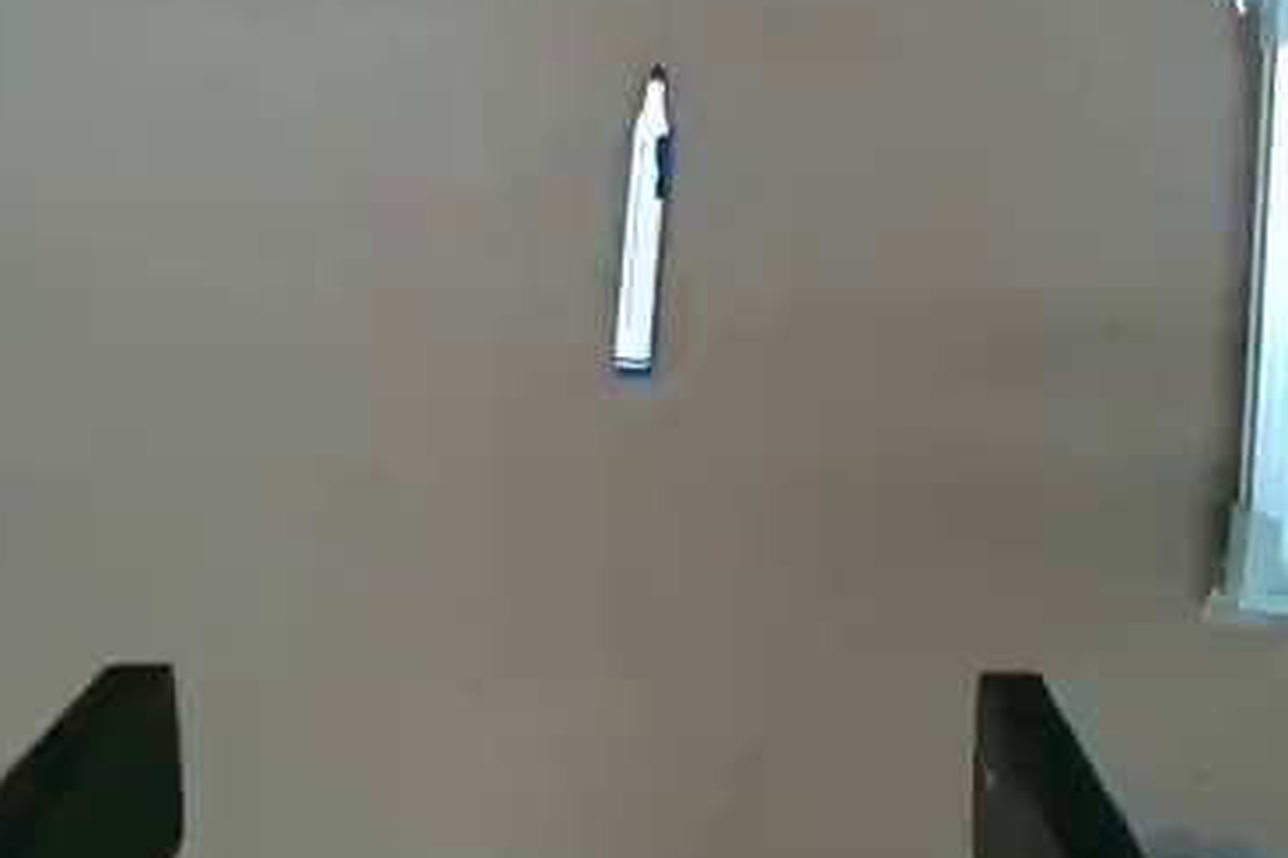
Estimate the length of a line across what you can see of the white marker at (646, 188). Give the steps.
Actual span ≈ 13.6 cm
Opposite edges: (631, 373), (656, 66)
Span in the image = √((656 − 631)² + (373 − 66)²) = 308 px
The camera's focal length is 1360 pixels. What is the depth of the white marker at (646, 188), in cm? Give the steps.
Depth = focal length × actual span / span in the image = 1360 × 13.6 / 308 = 60.1 cm
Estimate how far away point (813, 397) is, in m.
0.61
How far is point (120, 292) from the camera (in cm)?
61.7
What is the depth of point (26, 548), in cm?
62.5
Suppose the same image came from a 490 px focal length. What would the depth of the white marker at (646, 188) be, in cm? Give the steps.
Depth = focal length × actual span / span in the image = 490 × 13.6 / 308 = 21.6 cm
